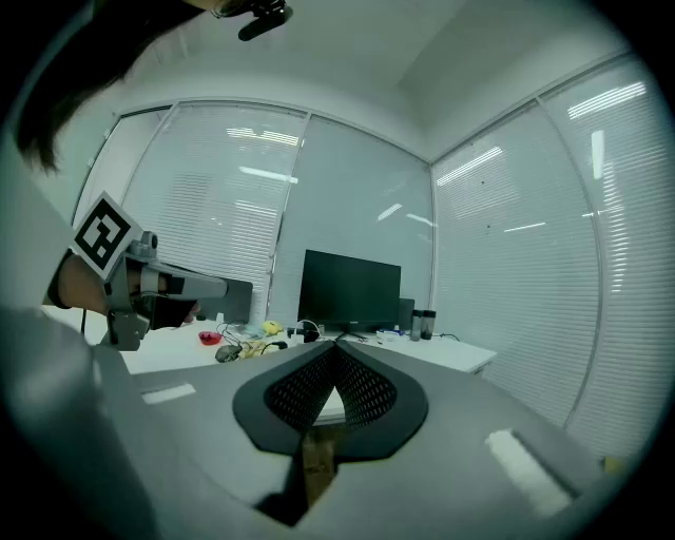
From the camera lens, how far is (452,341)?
2.826 feet

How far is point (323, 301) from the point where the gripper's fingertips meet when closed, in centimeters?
70.2

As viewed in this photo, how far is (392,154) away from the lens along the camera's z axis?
1211 mm

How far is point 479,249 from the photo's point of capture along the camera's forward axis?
87.5 centimetres

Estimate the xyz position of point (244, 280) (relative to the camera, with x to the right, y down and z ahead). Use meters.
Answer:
(-0.530, 0.094, 0.821)

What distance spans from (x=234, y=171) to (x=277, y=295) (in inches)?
33.13

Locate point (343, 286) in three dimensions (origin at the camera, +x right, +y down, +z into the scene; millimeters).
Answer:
(28, 122, 834)

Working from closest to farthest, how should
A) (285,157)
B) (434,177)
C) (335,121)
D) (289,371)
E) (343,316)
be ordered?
(289,371)
(343,316)
(285,157)
(335,121)
(434,177)

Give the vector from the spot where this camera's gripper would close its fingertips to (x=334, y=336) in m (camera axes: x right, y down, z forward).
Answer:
(-0.010, 0.360, 0.737)

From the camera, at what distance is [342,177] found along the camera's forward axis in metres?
1.047

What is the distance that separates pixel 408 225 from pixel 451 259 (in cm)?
43.9

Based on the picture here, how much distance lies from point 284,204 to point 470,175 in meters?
1.404

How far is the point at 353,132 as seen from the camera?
1.112 meters

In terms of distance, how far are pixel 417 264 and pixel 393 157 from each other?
0.950m

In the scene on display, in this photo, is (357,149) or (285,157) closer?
(285,157)

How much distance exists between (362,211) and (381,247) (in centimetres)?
28.6

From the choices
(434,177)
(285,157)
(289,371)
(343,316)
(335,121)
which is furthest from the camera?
(434,177)

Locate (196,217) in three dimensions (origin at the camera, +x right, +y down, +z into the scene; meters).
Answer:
(-0.851, -0.275, 0.753)

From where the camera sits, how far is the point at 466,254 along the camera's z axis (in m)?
0.966

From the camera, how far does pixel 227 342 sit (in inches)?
21.74

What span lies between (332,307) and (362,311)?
0.179 metres

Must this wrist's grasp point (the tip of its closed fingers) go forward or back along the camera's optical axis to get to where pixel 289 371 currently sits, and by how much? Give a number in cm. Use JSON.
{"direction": "back", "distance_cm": 4.0}

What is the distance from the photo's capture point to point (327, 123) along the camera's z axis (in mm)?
1048

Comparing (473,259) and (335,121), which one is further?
(335,121)

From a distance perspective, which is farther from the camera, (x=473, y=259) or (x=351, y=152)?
(x=351, y=152)

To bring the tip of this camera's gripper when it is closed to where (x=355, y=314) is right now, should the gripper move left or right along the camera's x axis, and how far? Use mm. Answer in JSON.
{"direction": "right", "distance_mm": 106}

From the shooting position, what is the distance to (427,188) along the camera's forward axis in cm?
130.4
